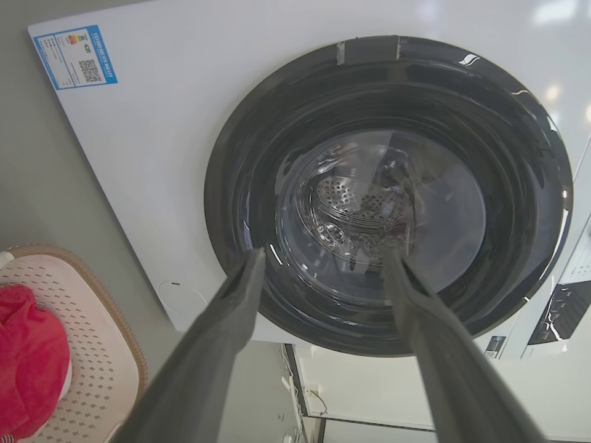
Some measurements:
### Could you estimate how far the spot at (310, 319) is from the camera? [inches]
Depth: 20.9 in.

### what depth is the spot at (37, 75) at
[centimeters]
42.9 cm.

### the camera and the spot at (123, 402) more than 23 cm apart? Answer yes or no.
Yes.

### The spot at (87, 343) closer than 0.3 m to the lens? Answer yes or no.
No.

